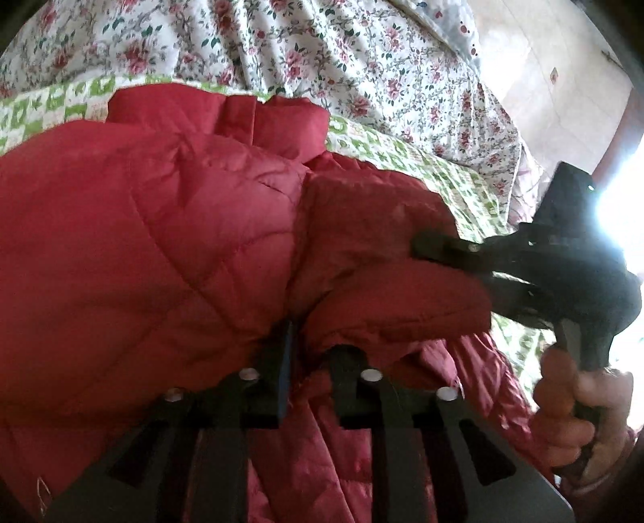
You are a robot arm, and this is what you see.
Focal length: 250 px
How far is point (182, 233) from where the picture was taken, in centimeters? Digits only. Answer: 9.0
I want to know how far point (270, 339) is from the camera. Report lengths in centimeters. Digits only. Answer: 9.9
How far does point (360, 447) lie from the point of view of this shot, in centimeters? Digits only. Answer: 11.2
